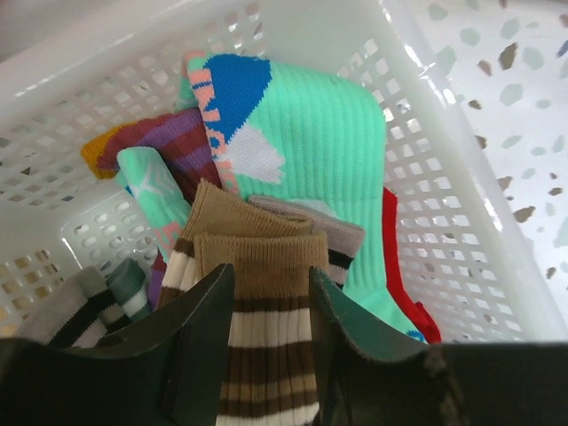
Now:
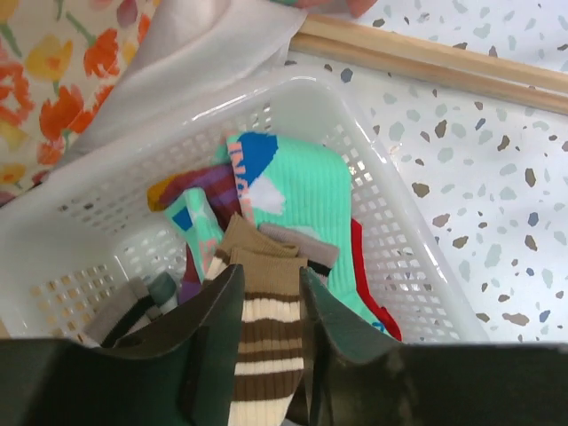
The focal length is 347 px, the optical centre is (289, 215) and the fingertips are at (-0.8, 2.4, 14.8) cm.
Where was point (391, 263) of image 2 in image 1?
[438, 249]
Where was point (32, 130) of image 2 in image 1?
out of view
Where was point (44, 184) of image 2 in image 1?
out of view
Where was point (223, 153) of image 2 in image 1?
[188, 90]
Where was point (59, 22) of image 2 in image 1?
out of view
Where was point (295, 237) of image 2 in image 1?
[301, 215]
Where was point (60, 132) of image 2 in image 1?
out of view
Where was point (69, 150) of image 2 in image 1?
out of view
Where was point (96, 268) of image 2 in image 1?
[32, 256]
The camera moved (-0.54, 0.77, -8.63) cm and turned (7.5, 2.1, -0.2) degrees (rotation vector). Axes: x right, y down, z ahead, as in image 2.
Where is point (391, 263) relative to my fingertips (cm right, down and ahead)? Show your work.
In image 1: (438, 249)
Lens distortion: small
With the camera's turn undone = (438, 249) rotated by (-7.5, -2.1, 0.2) degrees = (426, 295)
Disparity in x = 426 - 391 = 35 px
Pixels from centre = 426 - 289 = 137 px
Depth = (focal length * move right - pixels from centre * move ahead) / disparity = (347 * (-0.54) - 137 * (-8.63)) / 35 = (-187.38 - (-1182.31)) / 35 = 994.93 / 35 = 28.4 cm
Right of the camera = (x - centre x) * depth / focal length = (391 - 289) * 28.4 / 347 = 8.3 cm
Down from the camera = (y - centre y) * depth / focal length = (263 - 215) * 28.4 / 347 = 3.9 cm
From the fingertips = (right, down, depth) - fingertips = (8.3, 3.9, 28.4) - (-0.8, 2.4, 14.8) = (9.1, 1.5, 13.6) cm
Would the fingertips close on that exact spot? no
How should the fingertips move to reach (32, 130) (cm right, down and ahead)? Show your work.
In image 1: out of view, so can't triangulate
Estimated depth ~ 19.8 cm
Right of the camera ~ -14.9 cm
Down from the camera ~ -5.0 cm
From the fingertips = (right, down, depth) - fingertips = (-14.9, -5.0, 19.8) - (-0.8, 2.4, 14.8) = (-14.1, -7.4, 5.0) cm
Would the fingertips close on that exact spot? no
